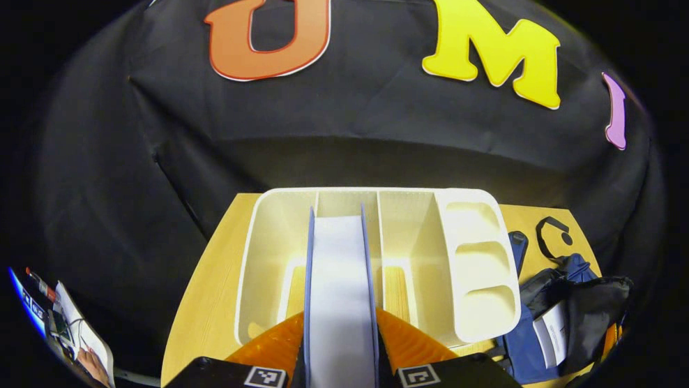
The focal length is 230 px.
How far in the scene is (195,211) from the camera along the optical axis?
0.656 m

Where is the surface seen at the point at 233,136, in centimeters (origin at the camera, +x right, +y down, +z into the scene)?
(-26.7, -16.7, 47.7)

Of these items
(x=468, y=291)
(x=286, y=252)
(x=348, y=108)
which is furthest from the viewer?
(x=348, y=108)

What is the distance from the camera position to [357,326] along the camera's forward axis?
0.098 metres

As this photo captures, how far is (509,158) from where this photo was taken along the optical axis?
41.9 cm

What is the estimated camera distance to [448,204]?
0.932 feet

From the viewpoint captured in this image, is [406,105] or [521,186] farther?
[521,186]

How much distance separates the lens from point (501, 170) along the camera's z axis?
1.472ft

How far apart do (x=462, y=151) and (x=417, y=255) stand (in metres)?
0.285

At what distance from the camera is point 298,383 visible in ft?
0.184

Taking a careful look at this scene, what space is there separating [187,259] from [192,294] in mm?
428

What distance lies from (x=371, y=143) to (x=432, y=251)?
287 mm

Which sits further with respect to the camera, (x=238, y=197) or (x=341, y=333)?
(x=238, y=197)

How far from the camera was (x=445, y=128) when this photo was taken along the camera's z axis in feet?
1.364

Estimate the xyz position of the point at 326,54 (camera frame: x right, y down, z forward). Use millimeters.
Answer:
(-34, -311, 348)

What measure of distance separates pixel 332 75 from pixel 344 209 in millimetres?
300

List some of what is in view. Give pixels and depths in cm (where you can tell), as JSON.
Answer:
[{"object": "schoolbag", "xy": [530, 345]}, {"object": "white bookshelf", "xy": [415, 244], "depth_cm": 36.8}, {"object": "book", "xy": [341, 327], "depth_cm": 9.7}]

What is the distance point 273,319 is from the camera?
26.3cm
